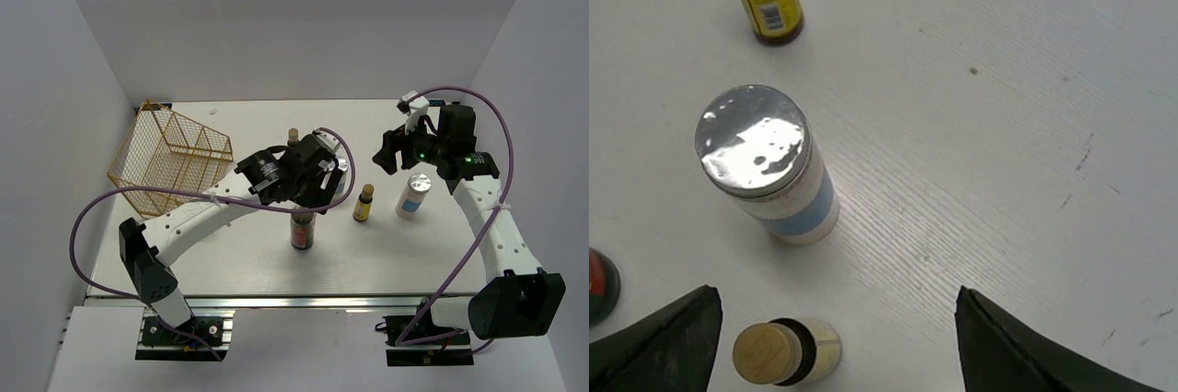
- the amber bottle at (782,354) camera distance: 239 mm
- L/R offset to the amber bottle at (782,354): left: 29 mm
